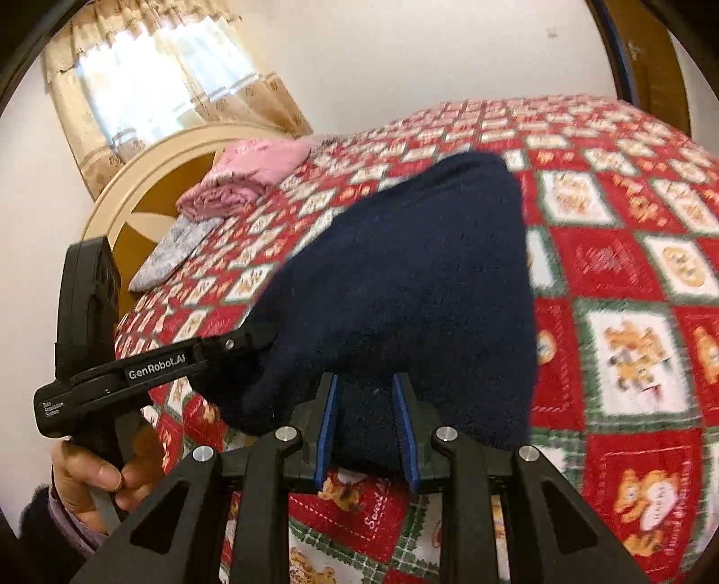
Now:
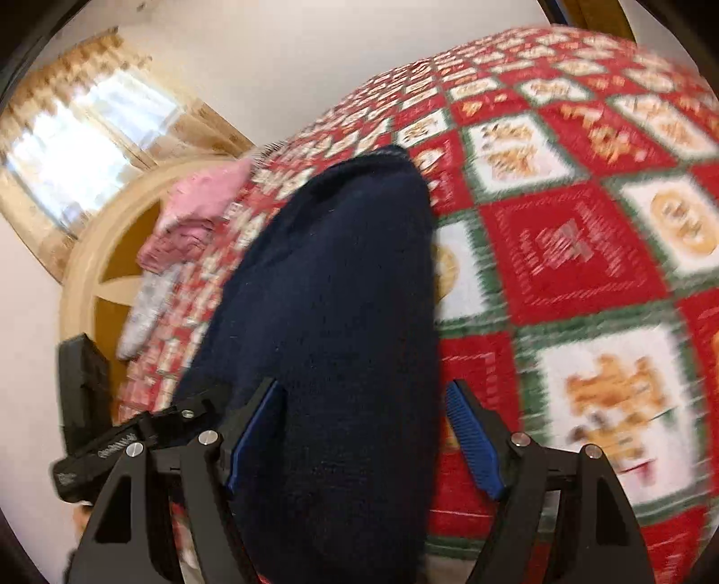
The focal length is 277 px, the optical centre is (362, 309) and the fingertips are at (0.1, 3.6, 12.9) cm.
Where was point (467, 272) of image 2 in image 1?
[539, 261]
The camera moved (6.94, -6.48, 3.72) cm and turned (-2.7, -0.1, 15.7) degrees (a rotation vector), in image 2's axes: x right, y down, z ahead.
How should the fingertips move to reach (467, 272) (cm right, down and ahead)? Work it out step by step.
Match in image 1: (539, 261)
Lens distortion: too large to triangulate
Estimated depth: about 15.0 cm
Right of the camera: about 6.0 cm
Down from the camera: about -2.1 cm
Offset = (right, down, depth) - fingertips = (6.0, -2.1, 15.0) - (0.1, 3.6, 12.9) = (5.9, -5.7, 2.1) cm
Would the fingertips close on that exact spot? no
